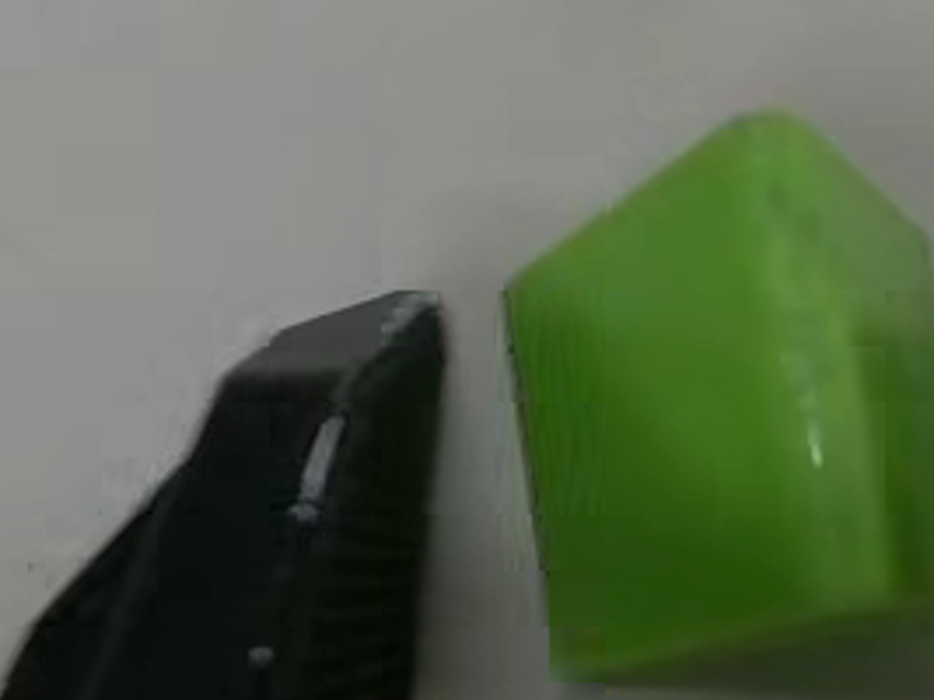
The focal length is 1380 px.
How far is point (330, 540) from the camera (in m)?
0.068
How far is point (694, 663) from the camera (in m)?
0.091
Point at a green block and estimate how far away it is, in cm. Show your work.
Position in the image: (739, 411)
Opposite edges: (691, 152), (781, 641)
Size in pixels = √((781 − 691)² + (641 − 152)²) = 497 px
Actual size ≈ 3.1 cm
Distance from the camera = focal length × actual size / size in pixels = 1380 × 3.1 / 497 = 8.6 cm
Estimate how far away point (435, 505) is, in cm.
9.3
